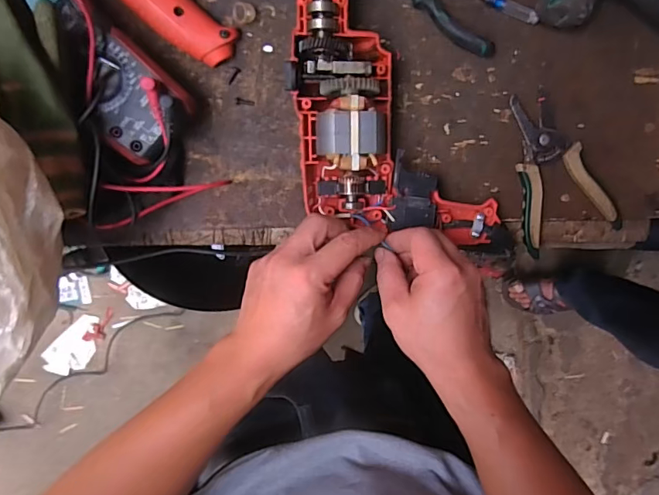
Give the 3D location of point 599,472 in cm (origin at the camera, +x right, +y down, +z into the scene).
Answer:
(79.9, 66.1, 136.3)

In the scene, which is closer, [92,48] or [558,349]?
[92,48]

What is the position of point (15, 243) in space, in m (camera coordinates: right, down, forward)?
(-0.210, -0.004, 0.332)

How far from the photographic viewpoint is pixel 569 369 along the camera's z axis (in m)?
1.326

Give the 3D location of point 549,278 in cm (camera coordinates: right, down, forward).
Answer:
(58.6, 8.0, 121.4)

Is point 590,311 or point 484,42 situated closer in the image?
point 484,42

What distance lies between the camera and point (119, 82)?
0.397m

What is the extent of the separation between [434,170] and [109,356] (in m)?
1.160

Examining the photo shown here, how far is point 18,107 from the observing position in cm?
34.8

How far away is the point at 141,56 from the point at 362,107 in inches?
7.40

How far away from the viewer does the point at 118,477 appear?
321mm

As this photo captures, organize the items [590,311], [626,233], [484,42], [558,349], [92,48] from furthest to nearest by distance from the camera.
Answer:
[558,349] → [590,311] → [626,233] → [484,42] → [92,48]

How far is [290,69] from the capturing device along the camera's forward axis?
390 mm

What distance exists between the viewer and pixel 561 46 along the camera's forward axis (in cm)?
43.5

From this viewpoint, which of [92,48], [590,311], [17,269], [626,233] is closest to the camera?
[17,269]

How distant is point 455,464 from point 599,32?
1.381 ft

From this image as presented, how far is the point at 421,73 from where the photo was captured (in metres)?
0.441

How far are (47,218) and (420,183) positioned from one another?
0.943 ft

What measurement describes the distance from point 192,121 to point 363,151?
166 mm

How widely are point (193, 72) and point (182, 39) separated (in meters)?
0.029

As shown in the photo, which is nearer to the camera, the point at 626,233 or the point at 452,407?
the point at 452,407

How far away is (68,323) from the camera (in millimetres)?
1302

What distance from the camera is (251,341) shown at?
0.361 meters
